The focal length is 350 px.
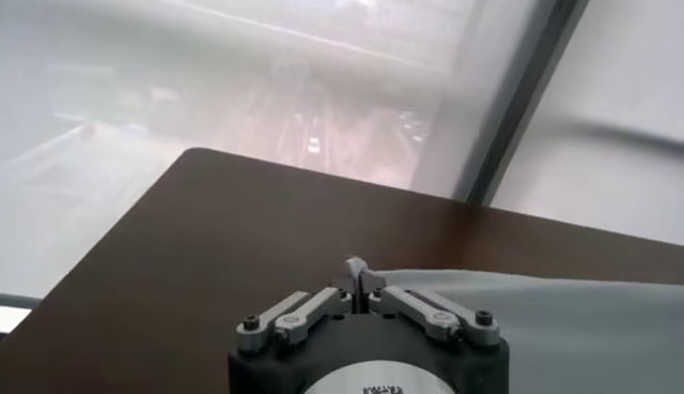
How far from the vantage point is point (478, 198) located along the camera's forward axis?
811 mm
